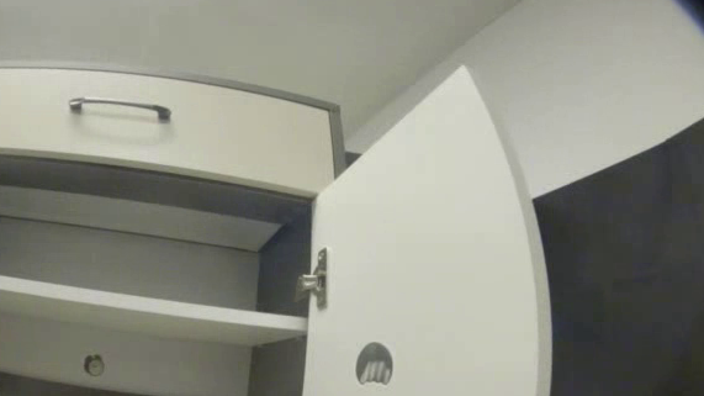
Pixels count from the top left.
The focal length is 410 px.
<question>Tell me the distance from the camera to the spot at pixel [110, 331]. Give it in cm.</question>
<answer>48.4</answer>
<question>Are the camera and the spot at pixel [143, 237] separated by more than 140 centimetres? True or false?</question>
<answer>false</answer>
<question>Camera distance of the spot at pixel [417, 365]? Give it in cm.</question>
<answer>22.0</answer>
<question>what depth is the spot at pixel [499, 85] at
Give it in cm.</question>
<answer>165.8</answer>
<question>the depth at the spot at pixel [449, 317]? Give it in cm.</question>
<answer>21.4</answer>
